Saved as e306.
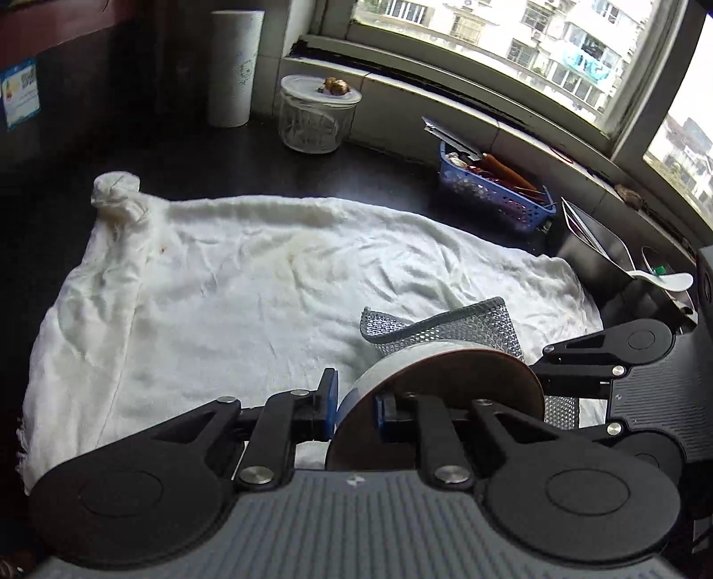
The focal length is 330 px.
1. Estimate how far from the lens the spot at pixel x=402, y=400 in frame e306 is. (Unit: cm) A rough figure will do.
11 cm
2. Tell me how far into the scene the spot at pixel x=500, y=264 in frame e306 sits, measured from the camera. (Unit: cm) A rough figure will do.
33 cm
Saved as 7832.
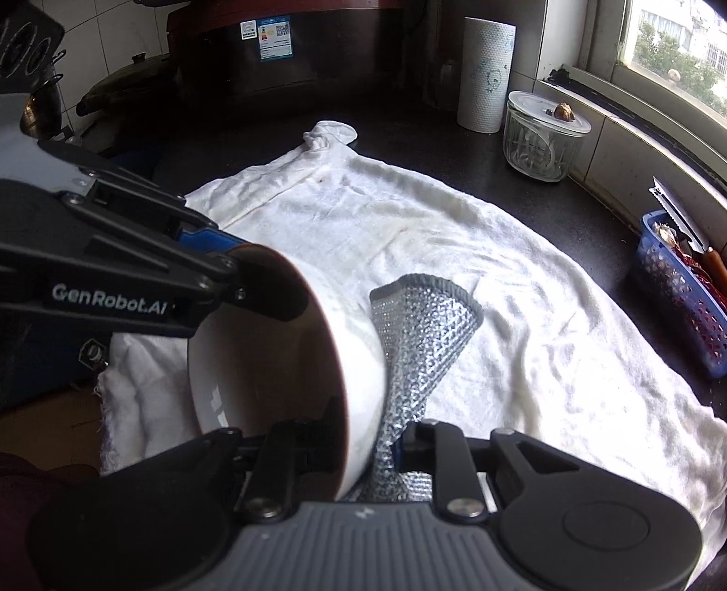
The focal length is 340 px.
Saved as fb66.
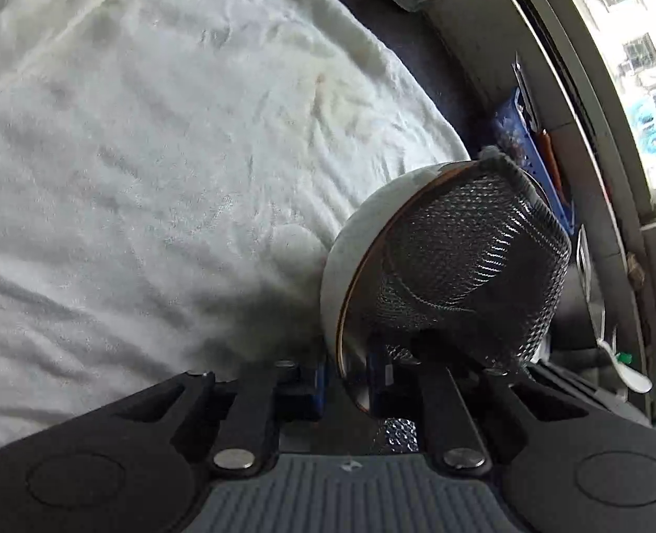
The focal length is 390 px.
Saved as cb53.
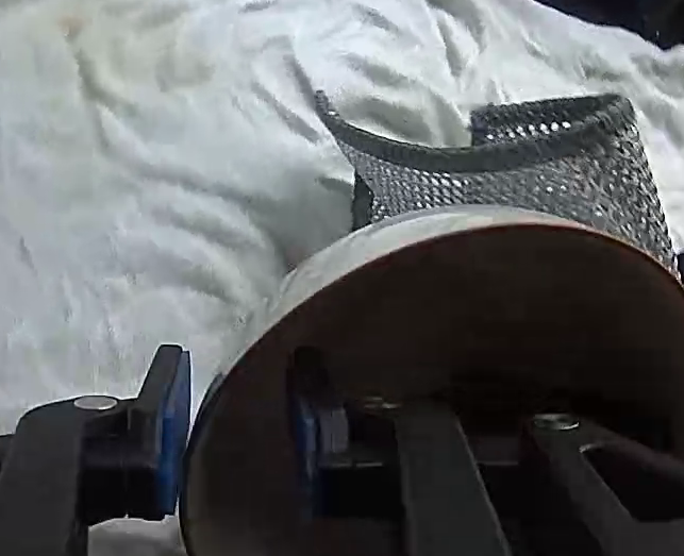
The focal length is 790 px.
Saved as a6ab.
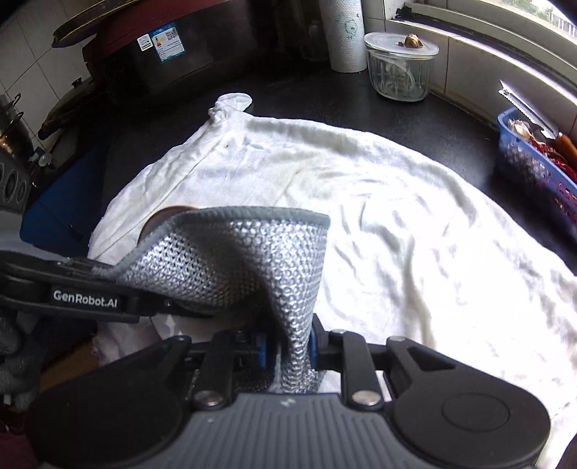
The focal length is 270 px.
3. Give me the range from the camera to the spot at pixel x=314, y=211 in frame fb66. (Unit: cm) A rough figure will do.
19 cm
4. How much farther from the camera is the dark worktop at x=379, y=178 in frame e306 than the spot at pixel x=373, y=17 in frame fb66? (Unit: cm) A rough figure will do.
11 cm
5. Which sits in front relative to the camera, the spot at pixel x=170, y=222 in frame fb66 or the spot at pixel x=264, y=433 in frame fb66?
the spot at pixel x=264, y=433 in frame fb66
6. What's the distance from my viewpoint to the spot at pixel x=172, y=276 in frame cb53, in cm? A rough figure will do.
22 cm
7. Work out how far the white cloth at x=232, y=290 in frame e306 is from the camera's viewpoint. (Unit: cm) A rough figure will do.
24 cm
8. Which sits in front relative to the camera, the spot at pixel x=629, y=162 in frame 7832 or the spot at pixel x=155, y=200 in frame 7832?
the spot at pixel x=155, y=200 in frame 7832
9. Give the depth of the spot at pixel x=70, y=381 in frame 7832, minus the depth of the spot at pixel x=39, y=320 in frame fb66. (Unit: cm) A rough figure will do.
71 cm
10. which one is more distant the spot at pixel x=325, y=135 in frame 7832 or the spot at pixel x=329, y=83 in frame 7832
the spot at pixel x=329, y=83 in frame 7832
